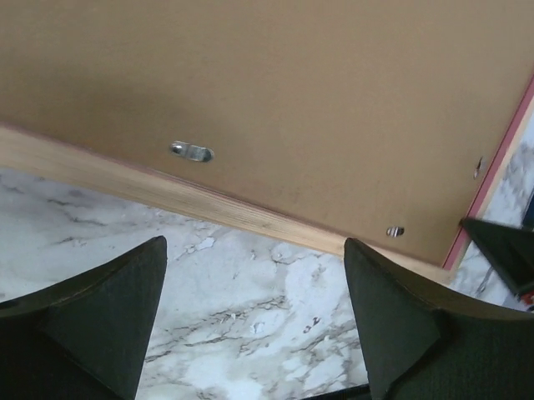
Query: Distance from the end of the fingers to the brown backing board seen at (349, 116), please. Measure in metres.
Result: 0.127 m
